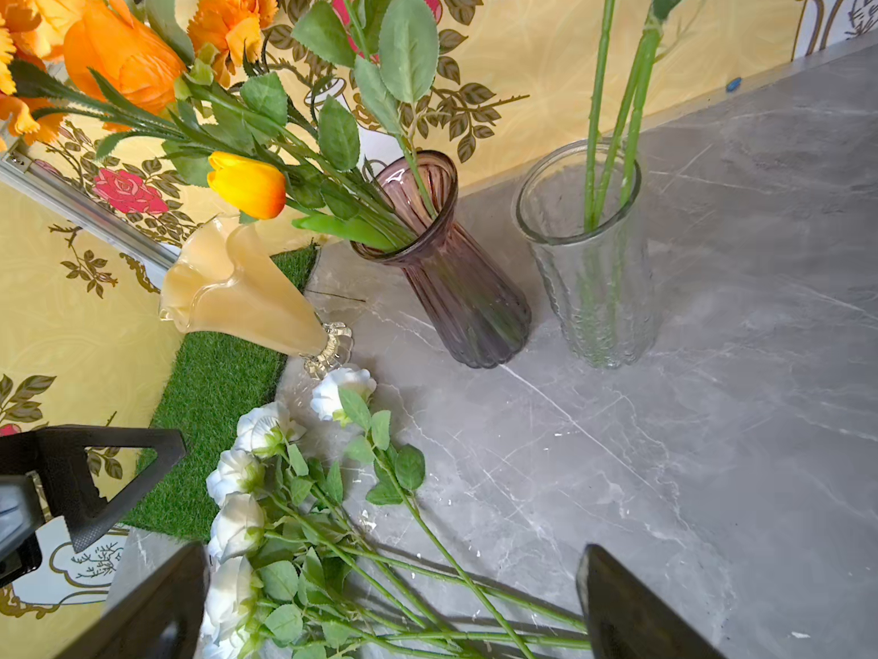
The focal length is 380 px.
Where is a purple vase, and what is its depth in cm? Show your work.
Location: (474, 305)
Edge pixels: (384, 169), (489, 367)
Size in pixels = √((489 − 384)² + (367 − 169)²) = 224 px
Actual size ≈ 21.7 cm
Depth = focal length × actual size ÷ size in pixels = 380 × 21.7 ÷ 224 = 36.8 cm
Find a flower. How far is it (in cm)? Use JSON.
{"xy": [250, 183], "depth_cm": 22.2}
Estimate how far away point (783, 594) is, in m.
0.26
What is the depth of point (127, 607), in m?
0.07
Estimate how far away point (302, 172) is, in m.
0.26
